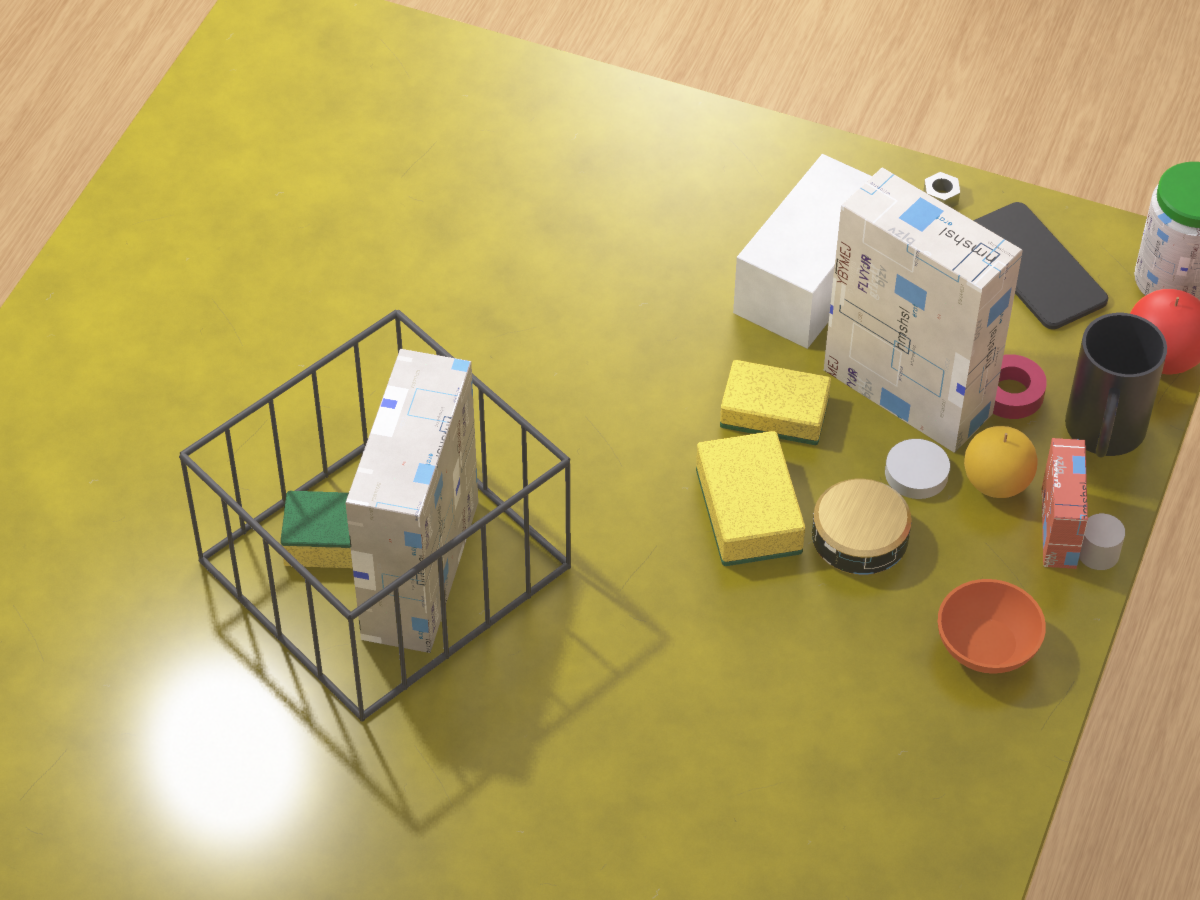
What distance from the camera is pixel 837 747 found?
2319 mm

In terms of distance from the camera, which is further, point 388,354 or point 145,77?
point 145,77

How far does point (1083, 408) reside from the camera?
97.63 inches

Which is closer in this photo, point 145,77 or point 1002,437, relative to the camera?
point 1002,437

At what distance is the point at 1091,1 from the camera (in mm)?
3871

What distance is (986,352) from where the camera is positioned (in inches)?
95.72

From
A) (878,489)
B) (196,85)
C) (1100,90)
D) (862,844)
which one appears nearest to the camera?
(862,844)

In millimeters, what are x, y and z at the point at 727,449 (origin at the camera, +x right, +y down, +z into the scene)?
(113, 0, 2464)

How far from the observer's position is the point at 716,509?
2.424m

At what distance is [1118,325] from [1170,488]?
0.913 meters

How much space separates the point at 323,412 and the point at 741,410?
14.96 inches

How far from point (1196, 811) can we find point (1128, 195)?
0.929 m

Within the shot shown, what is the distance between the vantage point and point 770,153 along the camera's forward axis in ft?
8.991

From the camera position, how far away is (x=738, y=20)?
384.5 centimetres

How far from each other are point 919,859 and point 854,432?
1.448 feet

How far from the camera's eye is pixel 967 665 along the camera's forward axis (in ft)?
7.677

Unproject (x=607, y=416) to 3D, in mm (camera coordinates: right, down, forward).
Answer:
(7, -30, 2535)
